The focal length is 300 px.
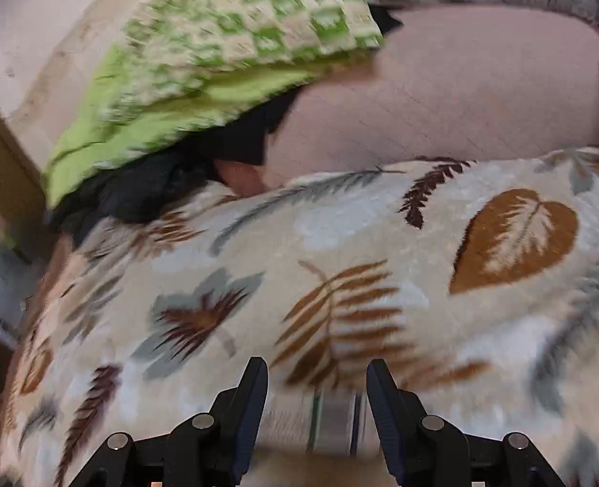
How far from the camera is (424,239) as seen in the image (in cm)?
24.5

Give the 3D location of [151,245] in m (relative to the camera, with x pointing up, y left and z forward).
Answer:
(0.004, 0.227, 0.414)

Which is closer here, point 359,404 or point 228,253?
point 359,404

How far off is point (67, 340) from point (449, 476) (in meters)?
0.53

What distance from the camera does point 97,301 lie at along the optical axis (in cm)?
37.9

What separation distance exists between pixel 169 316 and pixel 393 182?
29.2cm

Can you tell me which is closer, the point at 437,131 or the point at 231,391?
the point at 231,391

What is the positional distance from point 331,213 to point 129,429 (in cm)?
30.9

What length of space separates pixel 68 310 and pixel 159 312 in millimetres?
279

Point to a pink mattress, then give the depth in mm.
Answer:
[441, 101], 308 mm

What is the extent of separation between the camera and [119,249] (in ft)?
1.41

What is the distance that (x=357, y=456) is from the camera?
0.14 metres

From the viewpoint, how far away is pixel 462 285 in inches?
7.85

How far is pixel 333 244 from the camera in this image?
28.1 cm

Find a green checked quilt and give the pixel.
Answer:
(235, 38)

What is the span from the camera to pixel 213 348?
9.61 inches

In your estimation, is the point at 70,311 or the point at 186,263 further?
the point at 70,311

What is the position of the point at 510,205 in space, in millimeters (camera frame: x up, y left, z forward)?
(47, -206, 237)

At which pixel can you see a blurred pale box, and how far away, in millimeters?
(321, 426), 167 millimeters

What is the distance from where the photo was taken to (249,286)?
0.28 metres
